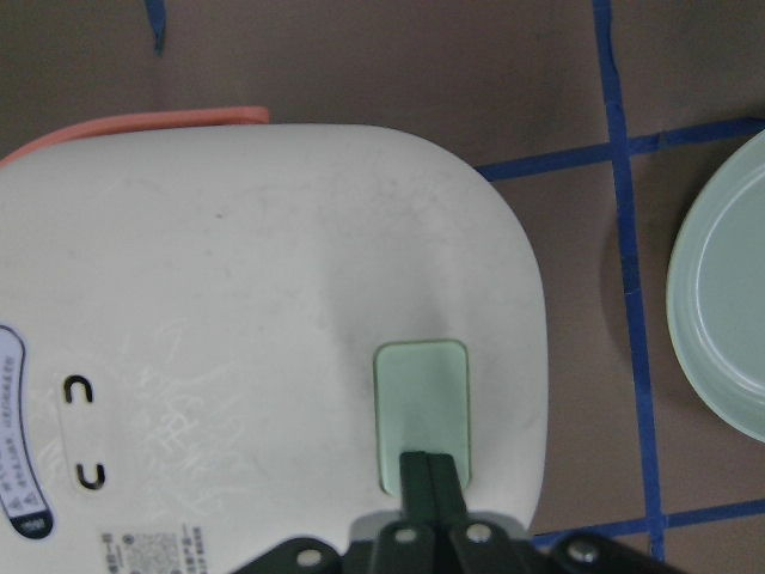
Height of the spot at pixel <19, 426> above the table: 19 cm.
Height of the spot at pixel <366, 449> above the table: 19 cm.
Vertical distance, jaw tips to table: 18 cm.
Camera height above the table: 33 cm.
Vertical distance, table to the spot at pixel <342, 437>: 19 cm.
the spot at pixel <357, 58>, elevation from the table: 0 cm.
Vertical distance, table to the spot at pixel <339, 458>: 19 cm.
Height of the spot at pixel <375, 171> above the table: 18 cm.
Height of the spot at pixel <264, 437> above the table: 19 cm.
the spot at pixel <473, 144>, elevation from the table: 0 cm.
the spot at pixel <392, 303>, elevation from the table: 19 cm.
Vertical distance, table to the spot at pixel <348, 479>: 19 cm.
